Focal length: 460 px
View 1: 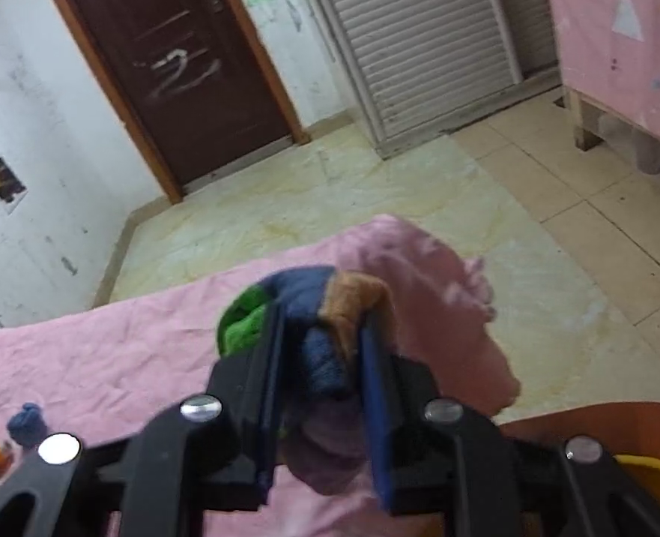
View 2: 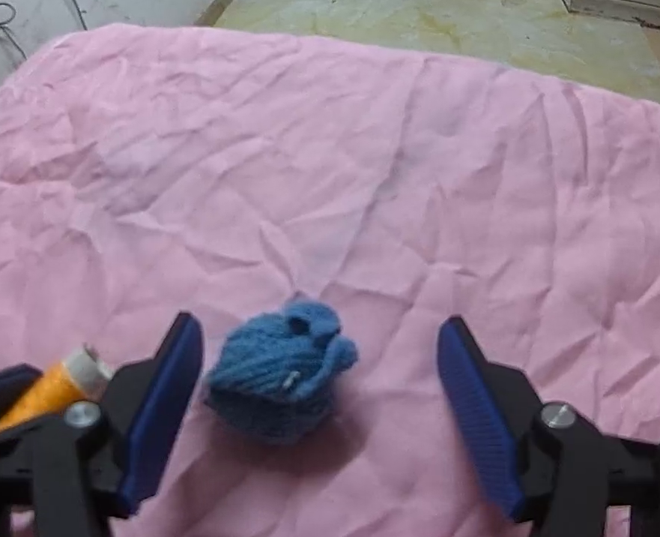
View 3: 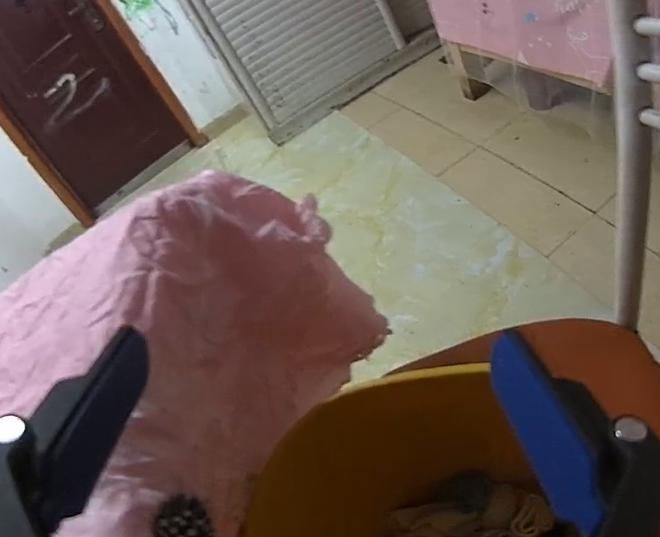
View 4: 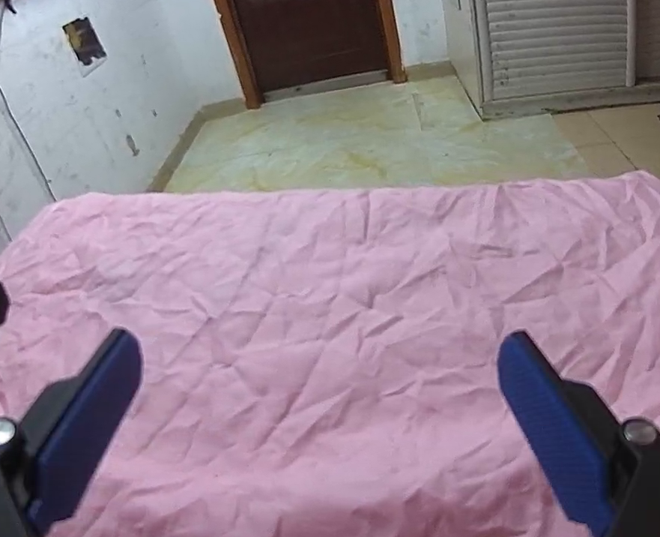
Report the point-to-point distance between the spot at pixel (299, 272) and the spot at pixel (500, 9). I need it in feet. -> I get 5.7 ft.
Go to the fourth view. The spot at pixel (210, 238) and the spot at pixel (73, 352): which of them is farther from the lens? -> The farther one is the spot at pixel (210, 238).
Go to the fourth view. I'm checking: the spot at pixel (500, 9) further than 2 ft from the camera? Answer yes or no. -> Yes.
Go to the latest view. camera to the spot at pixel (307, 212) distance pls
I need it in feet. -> Close to 1.1 ft.
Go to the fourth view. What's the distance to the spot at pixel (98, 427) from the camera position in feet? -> That's 0.3 ft.
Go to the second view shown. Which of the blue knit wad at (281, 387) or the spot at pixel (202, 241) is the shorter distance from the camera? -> The nearer one is the blue knit wad at (281, 387).
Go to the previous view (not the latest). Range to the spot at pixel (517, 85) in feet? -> Its depth is about 4.5 ft.
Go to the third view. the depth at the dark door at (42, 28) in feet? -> Estimated at 6.0 ft.
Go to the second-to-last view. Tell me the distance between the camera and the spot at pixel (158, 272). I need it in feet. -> Maybe 0.9 ft.
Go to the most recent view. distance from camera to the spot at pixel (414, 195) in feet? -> The camera is 1.0 ft from the spot at pixel (414, 195).
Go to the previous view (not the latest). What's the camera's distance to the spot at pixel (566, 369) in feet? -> Maybe 1.4 ft.
